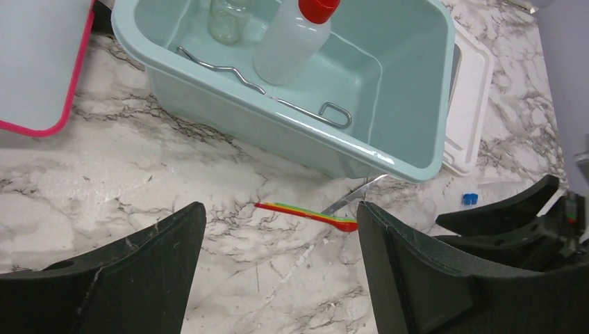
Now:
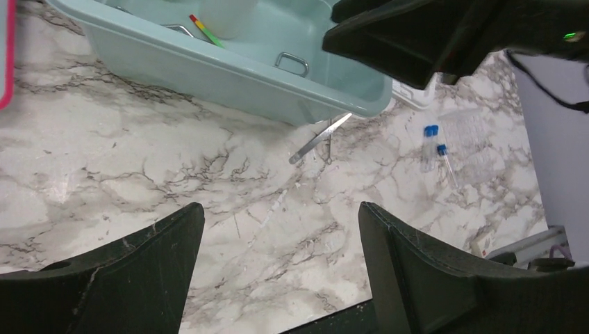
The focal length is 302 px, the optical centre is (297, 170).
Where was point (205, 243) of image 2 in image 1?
[222, 292]
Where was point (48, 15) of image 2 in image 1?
[115, 50]
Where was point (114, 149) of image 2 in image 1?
[149, 183]
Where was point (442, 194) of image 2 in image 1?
hidden
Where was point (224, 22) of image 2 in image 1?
[276, 71]
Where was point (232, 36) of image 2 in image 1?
[280, 84]
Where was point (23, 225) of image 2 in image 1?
[47, 250]
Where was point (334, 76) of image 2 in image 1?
[377, 136]
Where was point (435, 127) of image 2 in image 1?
[475, 196]
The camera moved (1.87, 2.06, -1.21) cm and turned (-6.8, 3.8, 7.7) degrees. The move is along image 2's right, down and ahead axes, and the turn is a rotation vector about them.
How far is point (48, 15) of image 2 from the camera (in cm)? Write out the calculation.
Match in image 1: (115, 50)
Lens distortion: small
Without the rotation = (115, 50) rotated by (6.8, -3.8, -7.7) degrees = (57, 30)
Disparity in y = 30 - 15 = 15 px
Pixels from centre = 30 - 170 = -140 px
Depth = (focal length · move down - pixels from centre · move ahead) / disparity = (302 · 2.06 - (-140) · (-1.21)) / 15 = (622.12 - 169.4) / 15 = 452.72 / 15 = 30.2 cm
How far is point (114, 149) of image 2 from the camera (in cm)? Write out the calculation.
Match in image 1: (149, 183)
Lens distortion: small
Without the rotation = (149, 183) rotated by (6.8, -3.8, -7.7) degrees = (124, 169)
Disparity in y = 169 - 149 = 20 px
Pixels from centre = 169 - 170 = -1 px
Depth = (focal length · move down - pixels from centre · move ahead) / disparity = (302 · 2.06 - (-1) · (-1.21)) / 20 = (622.12 - 1.21) / 20 = 620.91 / 20 = 31.0 cm
